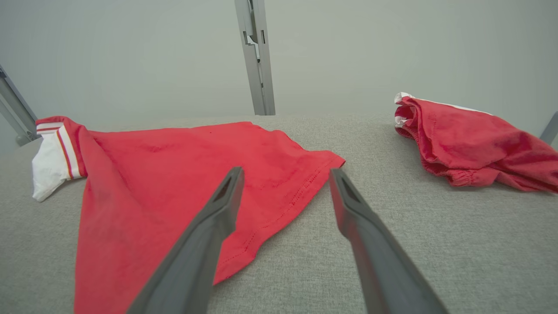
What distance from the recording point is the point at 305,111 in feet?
2.415

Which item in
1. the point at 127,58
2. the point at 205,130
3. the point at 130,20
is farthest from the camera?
the point at 127,58

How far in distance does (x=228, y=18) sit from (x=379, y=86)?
49.4cm

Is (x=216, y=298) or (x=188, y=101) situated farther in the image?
(x=188, y=101)

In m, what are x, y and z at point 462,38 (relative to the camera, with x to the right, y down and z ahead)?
(0.507, -0.332, 0.574)

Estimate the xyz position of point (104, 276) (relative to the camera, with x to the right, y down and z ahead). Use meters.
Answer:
(-0.141, 0.096, 0.168)

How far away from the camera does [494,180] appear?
0.703ft

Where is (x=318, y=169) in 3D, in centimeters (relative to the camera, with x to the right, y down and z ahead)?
(4.4, 1.3, 24.2)

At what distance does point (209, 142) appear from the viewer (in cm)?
30.7

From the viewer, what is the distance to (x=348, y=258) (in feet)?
0.593

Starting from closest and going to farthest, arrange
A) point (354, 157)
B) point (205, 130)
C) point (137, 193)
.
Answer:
point (137, 193) < point (354, 157) < point (205, 130)

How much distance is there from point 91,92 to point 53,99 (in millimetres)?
191

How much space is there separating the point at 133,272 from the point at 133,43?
0.761 meters

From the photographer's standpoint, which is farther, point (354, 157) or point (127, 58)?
point (127, 58)

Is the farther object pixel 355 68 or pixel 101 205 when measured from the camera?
pixel 355 68

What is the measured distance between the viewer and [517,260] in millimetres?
166

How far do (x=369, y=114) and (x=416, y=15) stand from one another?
0.380 metres

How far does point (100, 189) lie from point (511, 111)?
41.45 inches

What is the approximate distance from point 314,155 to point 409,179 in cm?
11.1

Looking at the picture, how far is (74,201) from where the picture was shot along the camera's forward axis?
0.267 metres

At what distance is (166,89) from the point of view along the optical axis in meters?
0.746

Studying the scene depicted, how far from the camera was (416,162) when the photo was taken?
10.63 inches

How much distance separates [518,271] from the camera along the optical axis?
6.27 inches
